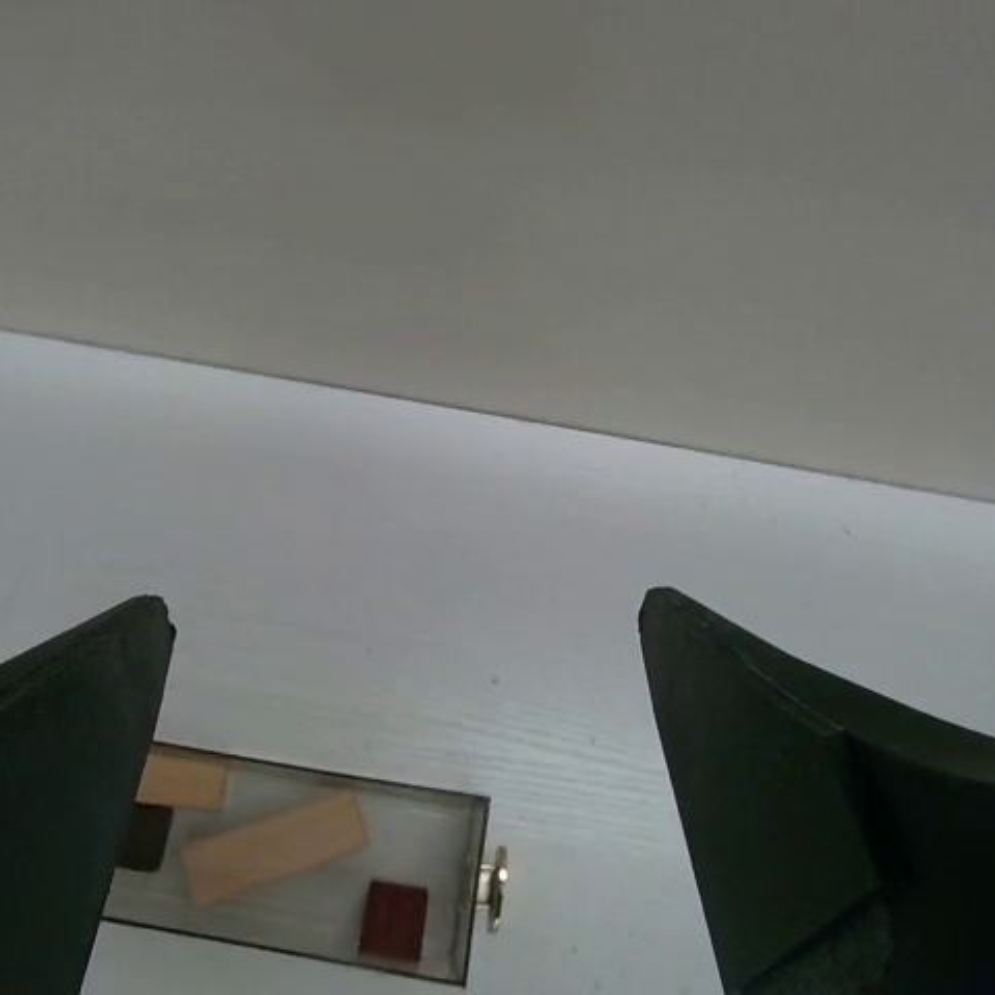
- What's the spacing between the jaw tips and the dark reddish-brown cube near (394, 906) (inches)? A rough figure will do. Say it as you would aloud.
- thirteen inches
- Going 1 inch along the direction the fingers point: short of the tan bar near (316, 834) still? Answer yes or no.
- yes
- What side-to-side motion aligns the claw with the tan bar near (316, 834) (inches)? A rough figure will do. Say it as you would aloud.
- left by two inches
